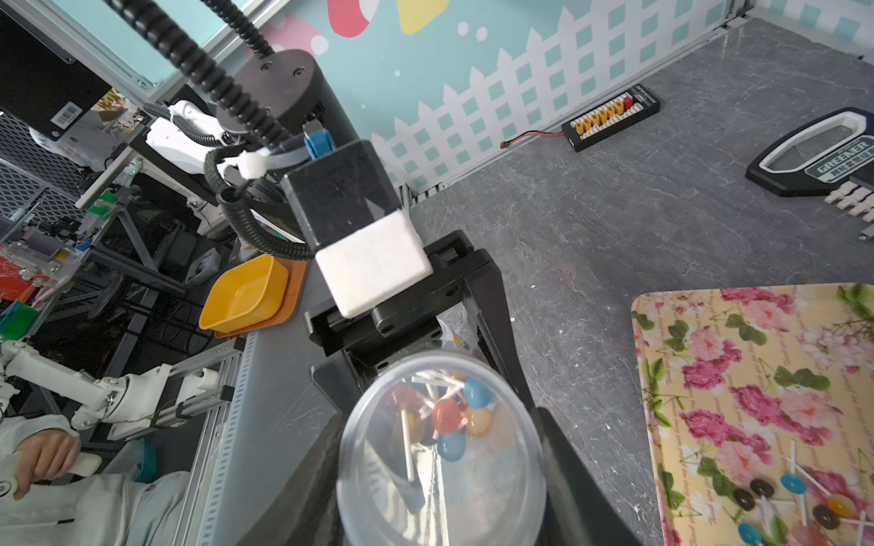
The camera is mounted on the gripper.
The floral tray seen at column 757, row 361 closer than 17 centimeters to the fingertips?
Options: Yes | No
No

